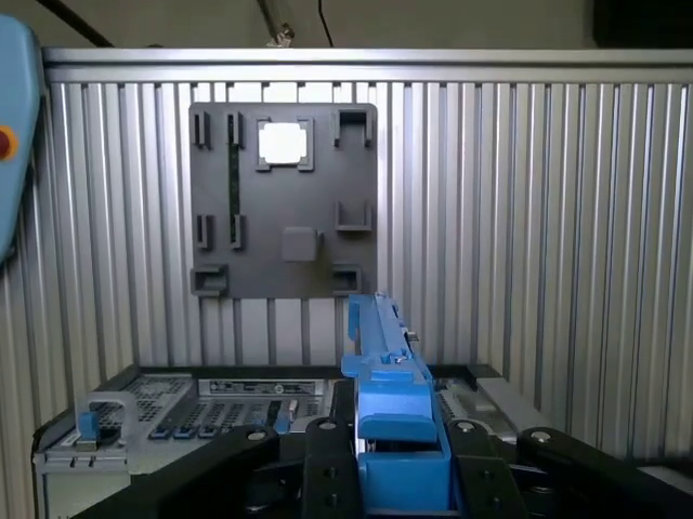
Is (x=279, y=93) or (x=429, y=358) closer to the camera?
(x=279, y=93)

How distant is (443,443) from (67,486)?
364 millimetres

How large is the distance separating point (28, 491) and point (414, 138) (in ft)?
2.028

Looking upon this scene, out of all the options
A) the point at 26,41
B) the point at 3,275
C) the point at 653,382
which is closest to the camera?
the point at 26,41

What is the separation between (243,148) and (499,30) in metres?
1.140

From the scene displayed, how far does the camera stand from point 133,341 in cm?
48.8

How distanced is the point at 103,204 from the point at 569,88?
0.543 m

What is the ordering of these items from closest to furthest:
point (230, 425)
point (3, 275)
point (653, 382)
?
1. point (230, 425)
2. point (3, 275)
3. point (653, 382)

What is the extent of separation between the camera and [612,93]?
0.479m

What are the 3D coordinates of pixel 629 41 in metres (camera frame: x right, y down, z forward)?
(0.826, -0.649, 1.234)

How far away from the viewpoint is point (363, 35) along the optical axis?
4.104ft

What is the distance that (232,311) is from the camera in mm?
488

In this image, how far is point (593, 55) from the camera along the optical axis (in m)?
0.474

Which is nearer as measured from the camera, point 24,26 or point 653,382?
point 24,26

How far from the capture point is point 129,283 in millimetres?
482

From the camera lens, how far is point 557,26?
1.270 meters

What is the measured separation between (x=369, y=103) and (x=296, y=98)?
8.2 cm

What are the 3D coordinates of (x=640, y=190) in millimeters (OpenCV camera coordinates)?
(340, -83, 489)

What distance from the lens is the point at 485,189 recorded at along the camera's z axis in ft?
1.587

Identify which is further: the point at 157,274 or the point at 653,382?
the point at 653,382

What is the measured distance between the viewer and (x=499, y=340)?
1.641 ft

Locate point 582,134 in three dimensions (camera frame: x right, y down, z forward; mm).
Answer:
(269, -147, 485)

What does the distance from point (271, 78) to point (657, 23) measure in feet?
4.400
